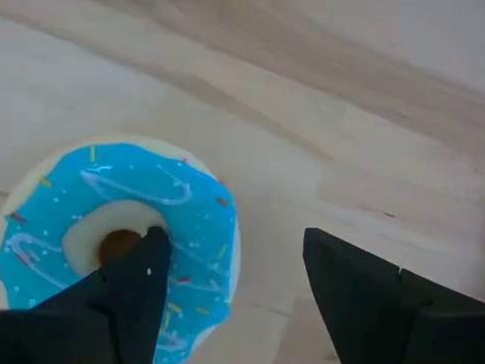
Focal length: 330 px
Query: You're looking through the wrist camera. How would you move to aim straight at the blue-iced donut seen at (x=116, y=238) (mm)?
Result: Jog 38 mm to the left and 4 mm up.
